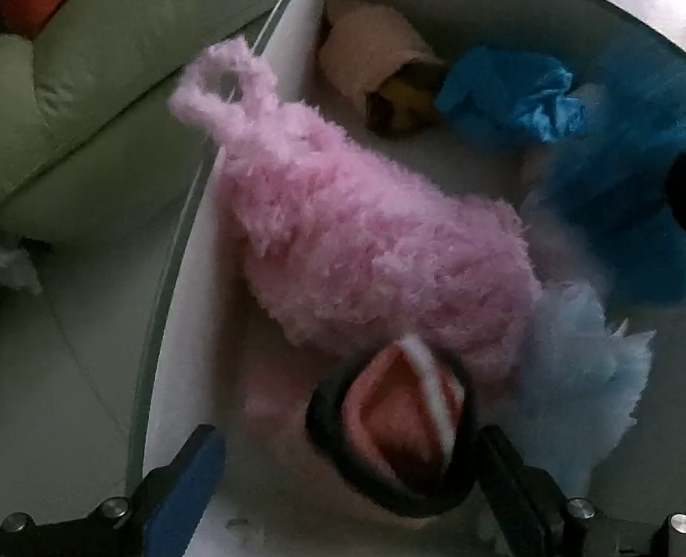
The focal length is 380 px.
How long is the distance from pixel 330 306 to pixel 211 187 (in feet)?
0.17

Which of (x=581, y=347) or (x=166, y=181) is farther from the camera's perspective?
(x=166, y=181)

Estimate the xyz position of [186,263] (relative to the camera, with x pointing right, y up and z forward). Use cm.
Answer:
(-4.4, 0.5, 10.1)

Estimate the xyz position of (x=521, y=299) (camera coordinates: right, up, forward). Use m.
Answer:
(0.063, -0.006, 0.124)

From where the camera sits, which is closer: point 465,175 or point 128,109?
point 465,175

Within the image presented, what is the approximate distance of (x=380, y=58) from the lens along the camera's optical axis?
16.1 centimetres

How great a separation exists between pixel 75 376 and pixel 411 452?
2.976 ft

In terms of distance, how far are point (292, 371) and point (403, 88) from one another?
14.1 cm

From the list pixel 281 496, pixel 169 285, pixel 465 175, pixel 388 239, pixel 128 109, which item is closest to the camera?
pixel 169 285

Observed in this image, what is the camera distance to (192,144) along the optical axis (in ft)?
1.96

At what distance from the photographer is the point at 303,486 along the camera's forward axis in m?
0.15

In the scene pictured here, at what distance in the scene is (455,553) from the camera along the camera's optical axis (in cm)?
14.0

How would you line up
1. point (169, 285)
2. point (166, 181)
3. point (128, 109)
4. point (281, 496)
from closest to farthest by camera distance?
point (169, 285) < point (281, 496) < point (128, 109) < point (166, 181)

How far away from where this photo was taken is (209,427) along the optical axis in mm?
104

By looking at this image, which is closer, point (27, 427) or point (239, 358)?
point (239, 358)

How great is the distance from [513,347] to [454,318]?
0.076 ft

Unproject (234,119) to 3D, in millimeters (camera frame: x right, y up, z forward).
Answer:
(-29, 44, 96)

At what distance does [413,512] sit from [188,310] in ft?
0.29

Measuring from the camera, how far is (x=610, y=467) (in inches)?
5.48

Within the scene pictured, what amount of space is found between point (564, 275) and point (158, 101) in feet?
1.88

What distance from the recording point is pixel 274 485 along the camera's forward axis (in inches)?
6.02

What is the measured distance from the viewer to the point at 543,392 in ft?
0.35

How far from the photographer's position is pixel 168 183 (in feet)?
2.04
